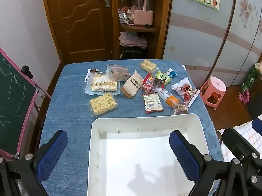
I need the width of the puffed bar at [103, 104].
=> Approximately 6.5cm
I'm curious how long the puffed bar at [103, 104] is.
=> Approximately 9.2cm
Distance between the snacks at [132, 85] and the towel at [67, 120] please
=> Approximately 28.9cm
